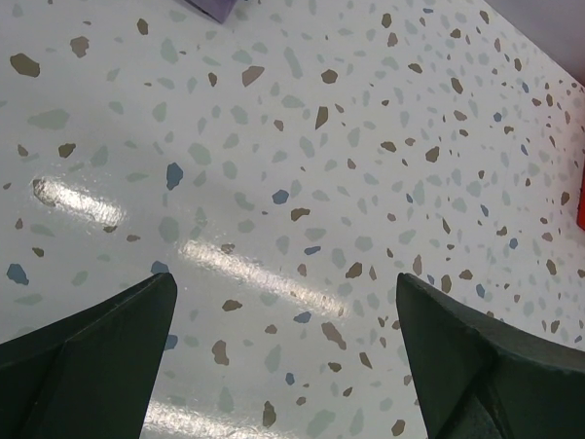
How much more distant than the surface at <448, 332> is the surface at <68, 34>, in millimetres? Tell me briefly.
Estimated 187 mm.
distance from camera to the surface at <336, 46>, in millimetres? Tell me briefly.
Depth: 378 mm.
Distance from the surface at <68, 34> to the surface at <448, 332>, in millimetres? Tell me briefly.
They're about 323 mm apart.
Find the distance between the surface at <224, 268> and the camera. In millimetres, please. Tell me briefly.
Approximately 299 mm.
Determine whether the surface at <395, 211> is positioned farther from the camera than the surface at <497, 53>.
no
